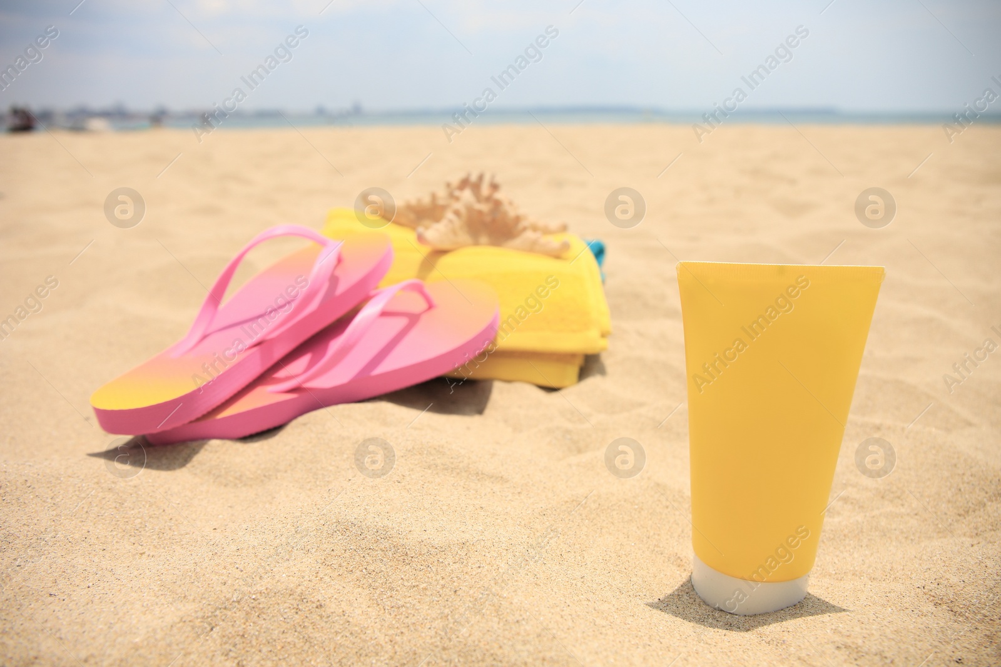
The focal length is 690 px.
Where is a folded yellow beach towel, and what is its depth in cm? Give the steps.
Pixel: (523, 294)
Endpoints: (330, 212), (605, 344)
Size in the image = √((605 - 330)² + (344 - 212)²) = 305 px
Real size ≈ 21.9 cm
Distance from the camera = focal length × real size / size in the image = 690 × 21.9 / 305 = 49.5 cm
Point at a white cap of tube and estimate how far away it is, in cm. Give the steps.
Pixel: (744, 591)
Endpoints: (692, 584), (805, 596)
Size in the image = √((805 - 692)² + (596 - 584)²) = 114 px
Real size ≈ 4.7 cm
Distance from the camera = focal length × real size / size in the image = 690 × 4.7 / 114 = 28.4 cm
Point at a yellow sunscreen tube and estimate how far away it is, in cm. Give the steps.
Pixel: (768, 418)
Endpoints: (744, 613), (783, 265)
Size in the image = √((783 - 744)² + (613 - 265)²) = 350 px
Real size ≈ 13.4 cm
Distance from the camera = focal length × real size / size in the image = 690 × 13.4 / 350 = 26.4 cm
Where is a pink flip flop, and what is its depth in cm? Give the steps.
Pixel: (360, 357)
Endpoints: (149, 441), (495, 297)
Size in the image = √((495 - 149)² + (441 - 297)²) = 375 px
Real size ≈ 23.4 cm
Distance from the camera = focal length × real size / size in the image = 690 × 23.4 / 375 = 43.1 cm
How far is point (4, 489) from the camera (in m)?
0.334
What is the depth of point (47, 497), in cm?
33.2
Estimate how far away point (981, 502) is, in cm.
35.7
